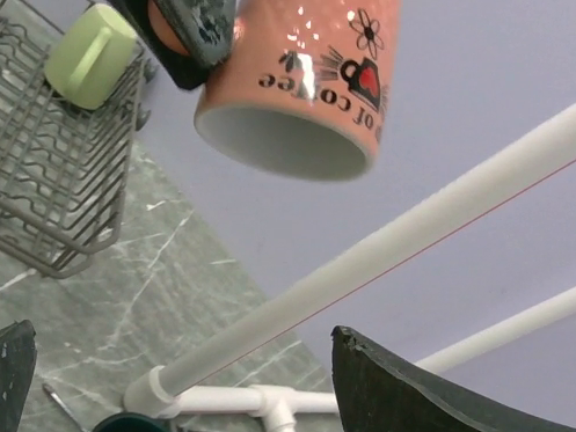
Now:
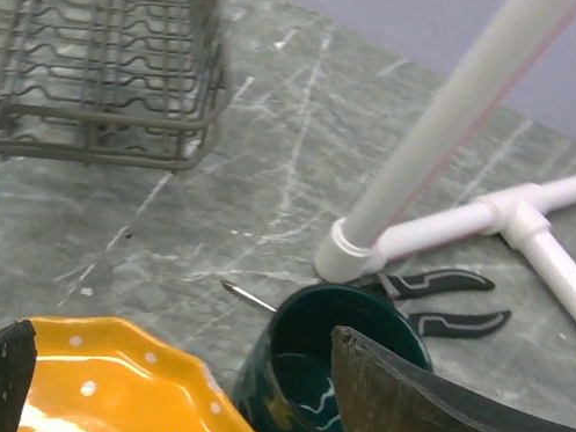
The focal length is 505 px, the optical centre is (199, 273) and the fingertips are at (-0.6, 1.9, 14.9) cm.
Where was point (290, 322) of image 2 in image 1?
out of view
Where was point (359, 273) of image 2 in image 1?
[156, 416]
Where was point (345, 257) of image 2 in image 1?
[153, 399]
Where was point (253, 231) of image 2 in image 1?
[82, 349]
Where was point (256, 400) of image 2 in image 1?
out of view
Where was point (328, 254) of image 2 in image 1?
[139, 391]
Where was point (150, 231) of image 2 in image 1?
out of view
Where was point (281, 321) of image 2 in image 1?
out of view
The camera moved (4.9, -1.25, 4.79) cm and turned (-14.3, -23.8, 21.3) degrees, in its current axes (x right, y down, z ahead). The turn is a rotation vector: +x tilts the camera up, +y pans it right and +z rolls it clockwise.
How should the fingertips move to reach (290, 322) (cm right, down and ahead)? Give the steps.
In image 1: out of view, so can't triangulate
Estimated depth ~ 28.5 cm
Right of the camera = (x - centre x) * depth / focal length = (290 - 199) * 28.5 / 505 = 5.1 cm
Down from the camera = (y - centre y) * depth / focal length = (322 - 273) * 28.5 / 505 = 2.8 cm
Offset = (right, down, depth) - fingertips = (5.1, 2.8, 28.5) - (-0.6, 1.9, 14.9) = (5.7, 0.9, 13.6) cm
Between the fingers? no
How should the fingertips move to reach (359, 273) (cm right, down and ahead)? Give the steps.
In image 1: (156, 416)
Lens distortion: small
Without the rotation = (156, 416) rotated by (14.3, 23.8, -21.3) degrees = (400, 258)
Shift in x = 400 - 359 = 41 px
Pixels from centre = 400 - 199 = 201 px
Depth = (focal length * move right - pixels from centre * move ahead) / shift = (505 * 4.9 - 201 * 4.79) / 41 = (2474.5 - 962.79) / 41 = 1511.71 / 41 = 36.9 cm
Right of the camera = (x - centre x) * depth / focal length = (359 - 199) * 36.9 / 505 = 11.7 cm
Down from the camera = (y - centre y) * depth / focal length = (273 - 273) * 36.9 / 505 = 0.0 cm
Offset = (right, down, depth) - fingertips = (11.7, 0.0, 36.9) - (-0.6, 1.9, 14.9) = (12.3, -1.9, 22.0) cm
Between the fingers? no
